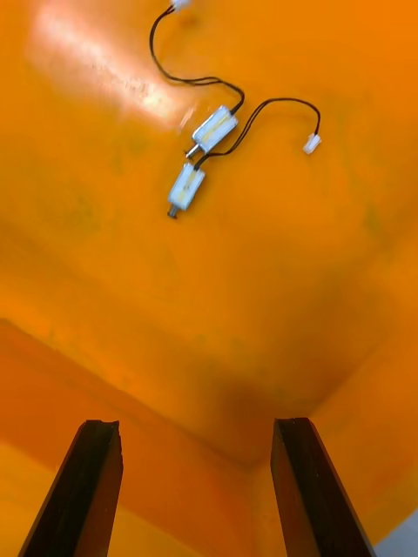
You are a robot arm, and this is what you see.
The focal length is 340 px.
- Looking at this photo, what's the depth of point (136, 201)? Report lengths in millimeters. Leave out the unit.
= 181
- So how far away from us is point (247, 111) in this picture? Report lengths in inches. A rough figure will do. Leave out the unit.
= 7
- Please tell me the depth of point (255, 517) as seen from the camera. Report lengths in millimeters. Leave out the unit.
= 198
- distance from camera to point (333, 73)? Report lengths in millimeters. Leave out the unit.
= 161
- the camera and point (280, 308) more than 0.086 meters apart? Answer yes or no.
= Yes
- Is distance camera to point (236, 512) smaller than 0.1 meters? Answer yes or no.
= No
